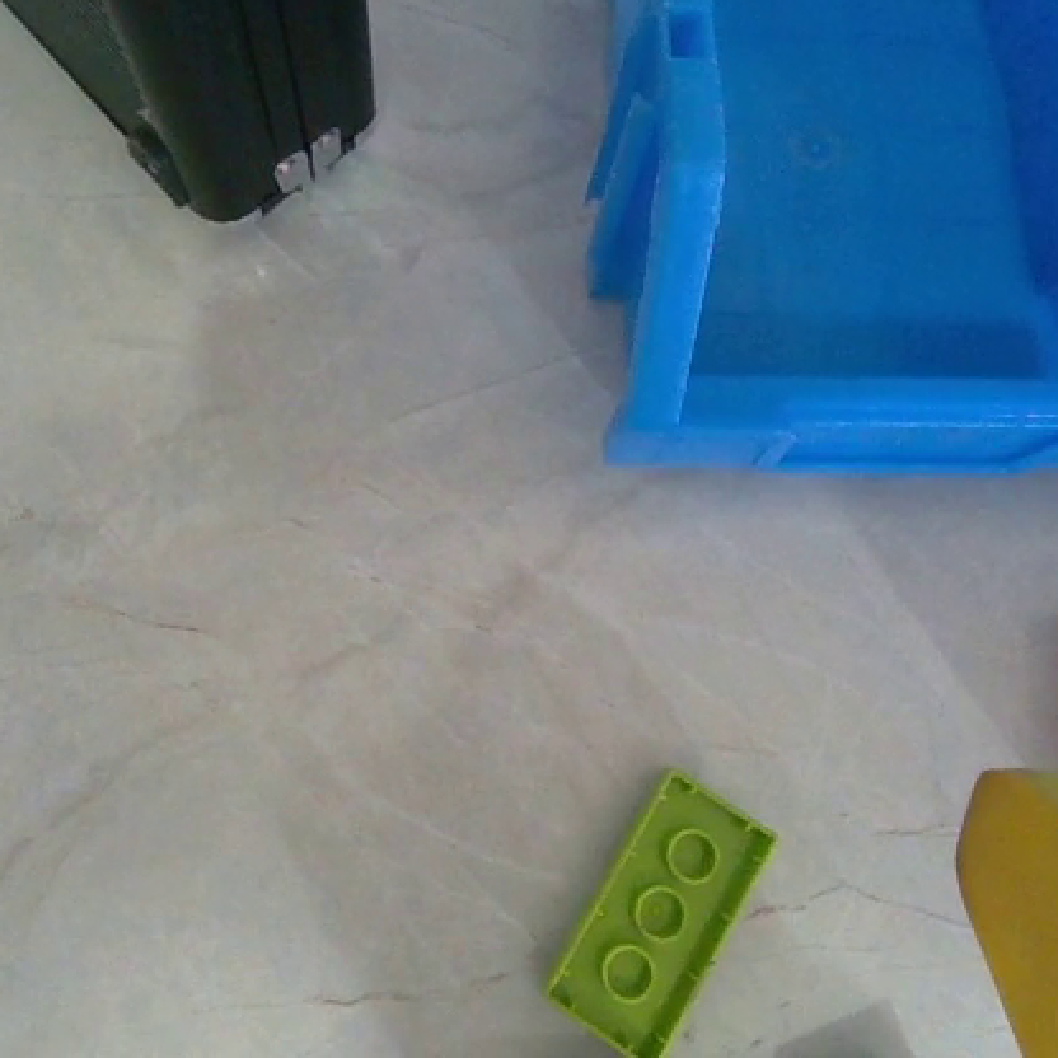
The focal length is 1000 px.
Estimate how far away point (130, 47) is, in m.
0.22
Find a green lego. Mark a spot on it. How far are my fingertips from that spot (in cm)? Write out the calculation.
Where the fingertips would meet: at (459, 828), depth: about 9.3 cm
Green lego: at (626, 980), depth: about 24.6 cm
Ahead = object depth - fingertip depth = 24.6 - 9.3 = 15.3 cm
Right of the fingertips: about 4.3 cm
Down from the fingertips: about 9.6 cm
Total distance = sqrt(ahead^2 + right^2 + down^2) = sqrt(15.3^2 + 4.3^2 + 9.6^2) = 18.6 cm
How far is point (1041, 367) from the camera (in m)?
0.30
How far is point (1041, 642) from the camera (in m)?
0.28
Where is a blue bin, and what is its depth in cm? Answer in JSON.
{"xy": [937, 181], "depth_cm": 31.8}
